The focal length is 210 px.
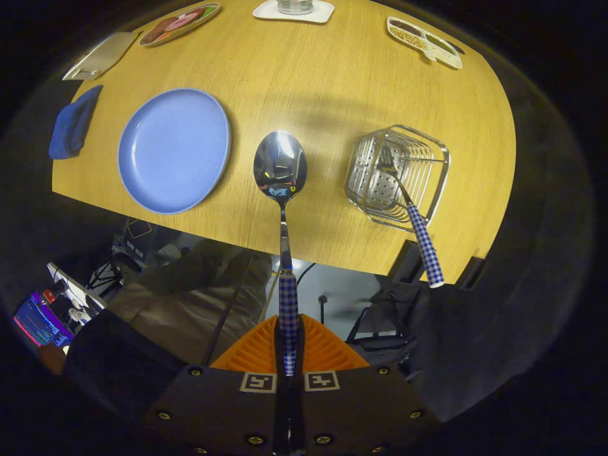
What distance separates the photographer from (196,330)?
9.55 inches

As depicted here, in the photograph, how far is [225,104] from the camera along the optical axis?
22.4cm

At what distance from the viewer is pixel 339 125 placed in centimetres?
23.9

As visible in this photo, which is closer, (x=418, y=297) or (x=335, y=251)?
(x=335, y=251)

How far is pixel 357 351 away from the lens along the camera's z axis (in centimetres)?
80.7

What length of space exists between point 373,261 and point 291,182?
0.726ft

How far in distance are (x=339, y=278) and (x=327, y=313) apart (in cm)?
32.6

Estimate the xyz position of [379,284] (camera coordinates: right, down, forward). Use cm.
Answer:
(47.1, 39.3, 117.6)

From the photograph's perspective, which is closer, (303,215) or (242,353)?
(242,353)

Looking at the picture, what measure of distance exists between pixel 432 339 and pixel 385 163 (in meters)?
1.03

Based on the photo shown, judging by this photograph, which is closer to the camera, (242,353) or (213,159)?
(242,353)

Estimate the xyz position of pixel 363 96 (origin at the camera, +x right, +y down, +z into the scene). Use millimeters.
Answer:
(84, -205, 219)

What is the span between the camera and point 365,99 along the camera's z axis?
0.22m

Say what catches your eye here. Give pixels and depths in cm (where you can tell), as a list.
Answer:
- blue plate (173, 149): 24.2 cm
- divided snack dish (424, 42)
- glass (294, 10)
- pale tray (99, 57)
- spoon (280, 166): 15.7 cm
- folded blue cloth (73, 123)

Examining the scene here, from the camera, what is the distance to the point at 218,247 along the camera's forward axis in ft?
1.98

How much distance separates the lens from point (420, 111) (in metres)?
0.22

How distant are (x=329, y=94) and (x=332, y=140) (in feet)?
0.26

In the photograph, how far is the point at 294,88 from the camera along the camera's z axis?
0.22 metres
